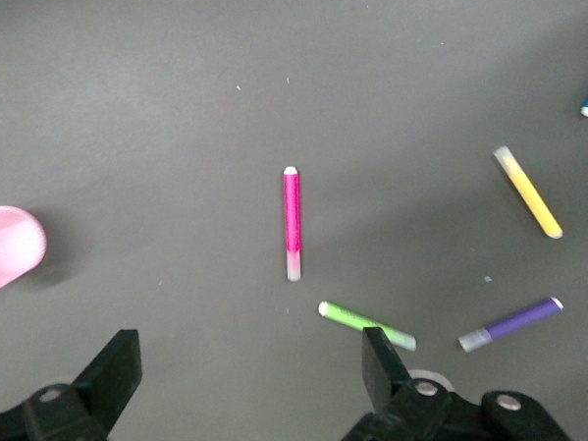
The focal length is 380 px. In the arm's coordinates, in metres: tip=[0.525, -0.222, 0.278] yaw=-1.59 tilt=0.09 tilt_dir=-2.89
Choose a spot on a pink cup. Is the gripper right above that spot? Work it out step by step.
Pink cup: at (2, 239)
Going straight down, the gripper lands at: (261, 218)
Error right in the picture ≈ -0.261 m
Error up in the picture ≈ -0.002 m
Picture right, in the arm's axes = (cos(yaw), sin(yaw)) = (cos(-1.59), sin(-1.59)) = (-0.019, -1.000)
Picture up, in the arm's axes = (-sin(yaw), cos(yaw)) = (1.000, -0.019)
Move = error right × picture right + error up × picture up = -0.261 × (-0.019, -1.000) + (-0.002) × (1.000, -0.019) = (0.003, 0.261) m
New position = tip + move = (0.525, -0.222) + (0.003, 0.261) = (0.528, 0.039) m
Length of the move = √(0.003² + 0.261²) = 0.261 m
Lined up (within 0.02 m)? 0.261 ≥ 0.02, so no
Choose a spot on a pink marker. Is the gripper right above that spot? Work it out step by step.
Pink marker: at (290, 175)
Going straight down, the gripper lands at: (261, 218)
Error right in the picture ≈ 0.033 m
Error up in the picture ≈ 0.051 m
Picture right, in the arm's axes = (cos(yaw), sin(yaw)) = (cos(-1.59), sin(-1.59)) = (-0.019, -1.000)
Picture up, in the arm's axes = (-sin(yaw), cos(yaw)) = (1.000, -0.019)
Move = error right × picture right + error up × picture up = 0.033 × (-0.019, -1.000) + 0.051 × (1.000, -0.019) = (0.050, -0.034) m
New position = tip + move = (0.525, -0.222) + (0.050, -0.034) = (0.575, -0.256) m
Length of the move = √(0.050² + (-0.034)²) = 0.060 m
Lined up (within 0.02 m)? 0.060 ≥ 0.02, so no
